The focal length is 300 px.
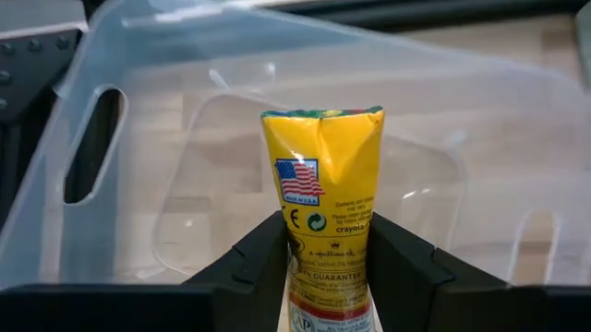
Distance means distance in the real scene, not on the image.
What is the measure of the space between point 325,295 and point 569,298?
0.208ft

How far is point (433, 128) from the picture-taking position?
18.2 cm

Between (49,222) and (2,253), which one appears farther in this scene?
(49,222)

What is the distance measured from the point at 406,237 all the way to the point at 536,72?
0.169 meters

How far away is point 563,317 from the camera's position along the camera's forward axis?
36mm

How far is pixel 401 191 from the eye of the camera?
0.179 meters

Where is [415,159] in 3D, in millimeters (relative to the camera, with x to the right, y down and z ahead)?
(71, -6, 180)

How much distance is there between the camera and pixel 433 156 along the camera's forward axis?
0.179 meters

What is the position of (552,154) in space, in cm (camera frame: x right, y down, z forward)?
(14.7, -0.8, 17.0)

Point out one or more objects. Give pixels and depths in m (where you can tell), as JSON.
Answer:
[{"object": "clear plastic bin", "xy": [278, 84]}, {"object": "little yellow printed box", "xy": [323, 166], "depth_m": 0.082}]

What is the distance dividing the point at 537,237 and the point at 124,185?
0.844ft

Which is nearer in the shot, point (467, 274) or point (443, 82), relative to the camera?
point (467, 274)

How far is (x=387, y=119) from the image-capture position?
7.33 inches

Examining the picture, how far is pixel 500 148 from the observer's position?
0.175 m

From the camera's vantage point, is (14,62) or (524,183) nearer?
(524,183)

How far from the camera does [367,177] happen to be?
8.5 cm

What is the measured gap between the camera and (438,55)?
0.188m

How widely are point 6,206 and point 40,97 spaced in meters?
0.074
